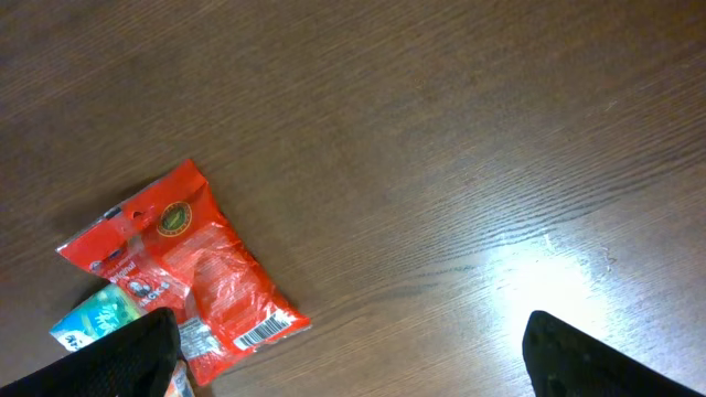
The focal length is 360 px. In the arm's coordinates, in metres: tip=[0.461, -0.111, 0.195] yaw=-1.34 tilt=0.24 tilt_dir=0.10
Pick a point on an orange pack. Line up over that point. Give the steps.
Orange pack: at (162, 246)
Spot straight below the gripper: (342, 193)
Offset right in the picture ≈ -0.134 m
Offset up in the picture ≈ -0.034 m
Picture right, in the arm's axes = (cos(yaw), sin(yaw)) = (cos(-1.34), sin(-1.34)) = (0.229, -0.973)
Picture up, in the arm's axes = (-sin(yaw), cos(yaw)) = (0.973, 0.229)
Move = offset right × picture right + offset up × picture up = -0.134 × (0.229, -0.973) + (-0.034) × (0.973, 0.229) = (-0.064, 0.123) m
New position = tip + move = (0.461, -0.111) + (-0.064, 0.123) = (0.397, 0.012) m
Length of the move = √((-0.064)² + 0.123²) = 0.139 m
Lined up before moving (within 0.02 m)? 0.139 ≥ 0.02, so no
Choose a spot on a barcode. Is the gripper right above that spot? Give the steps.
Barcode: at (276, 324)
Spot straight below the gripper: (342, 193)
Offset right in the picture ≈ -0.053 m
Offset up in the picture ≈ -0.102 m
Picture right, in the arm's axes = (cos(yaw), sin(yaw)) = (cos(-1.34), sin(-1.34)) = (0.229, -0.973)
Picture up, in the arm's axes = (-sin(yaw), cos(yaw)) = (0.973, 0.229)
Move = offset right × picture right + offset up × picture up = -0.053 × (0.229, -0.973) + (-0.102) × (0.973, 0.229) = (-0.111, 0.028) m
New position = tip + move = (0.461, -0.111) + (-0.111, 0.028) = (0.350, -0.083) m
Length of the move = √((-0.111)² + 0.028²) = 0.114 m
Lined up (within 0.02 m)? 0.114 ≥ 0.02, so no
